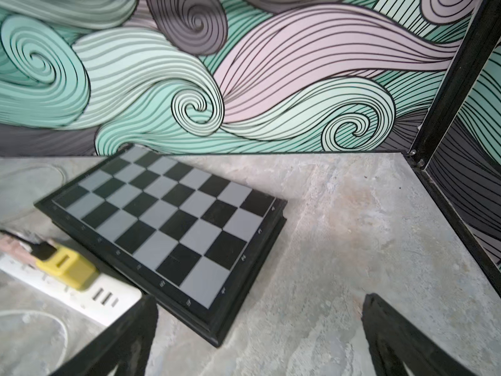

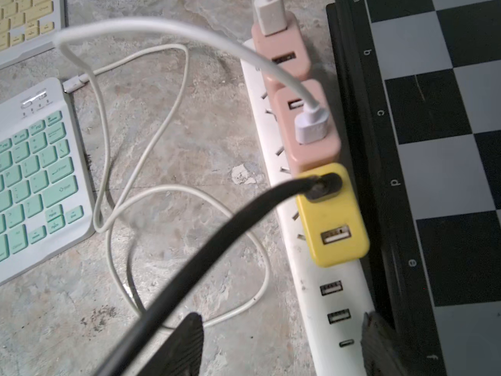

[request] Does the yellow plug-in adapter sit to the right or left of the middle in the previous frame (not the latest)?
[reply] left
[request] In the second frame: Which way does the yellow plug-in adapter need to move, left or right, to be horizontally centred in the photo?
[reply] left
